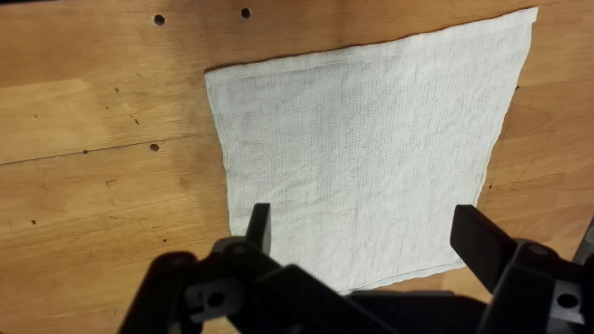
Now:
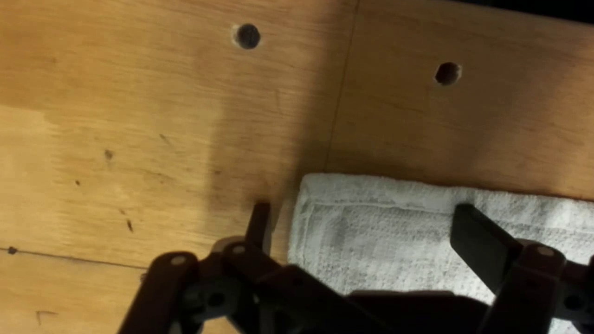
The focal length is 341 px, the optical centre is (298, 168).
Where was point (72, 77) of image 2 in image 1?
[90, 58]
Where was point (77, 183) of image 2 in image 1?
[106, 107]
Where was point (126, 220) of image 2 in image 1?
[134, 120]
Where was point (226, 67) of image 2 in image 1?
[155, 35]
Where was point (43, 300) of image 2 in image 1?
[107, 174]
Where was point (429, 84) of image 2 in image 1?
[240, 19]
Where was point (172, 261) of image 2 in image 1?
on the gripper
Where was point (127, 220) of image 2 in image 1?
[135, 119]
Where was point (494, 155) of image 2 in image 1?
[280, 42]
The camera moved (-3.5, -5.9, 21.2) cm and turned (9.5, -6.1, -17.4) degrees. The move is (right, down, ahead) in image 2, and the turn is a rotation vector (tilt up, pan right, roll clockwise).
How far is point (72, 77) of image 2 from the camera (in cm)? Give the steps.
Same point in image 1: (90, 58)
Lens distortion: small
Corrected for the turn = (90, 58) rotated by (-9.5, 6.1, 17.4) degrees = (174, 75)
Shift in x = 174 - 72 = 102 px
Pixels from centre = 174 - 298 = -124 px
Depth = (focal length × move right - pixels from centre × move ahead) / shift = (341 × (-3.5) - (-124) × 21.2) / 102 = (-1193.5 - (-2628.8)) / 102 = 1435.3 / 102 = 14.1 cm
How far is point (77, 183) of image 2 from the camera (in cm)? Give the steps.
Same point in image 1: (106, 107)
Lens distortion: small
Corrected for the turn = (106, 107) rotated by (-9.5, 6.1, 17.4) degrees = (172, 120)
Shift in x = 172 - 77 = 95 px
Pixels from centre = 172 - 298 = -126 px
Depth = (focal length × move right - pixels from centre × move ahead) / shift = (341 × (-3.5) - (-126) × 21.2) / 95 = (-1193.5 - (-2671.2)) / 95 = 1477.7 / 95 = 15.6 cm
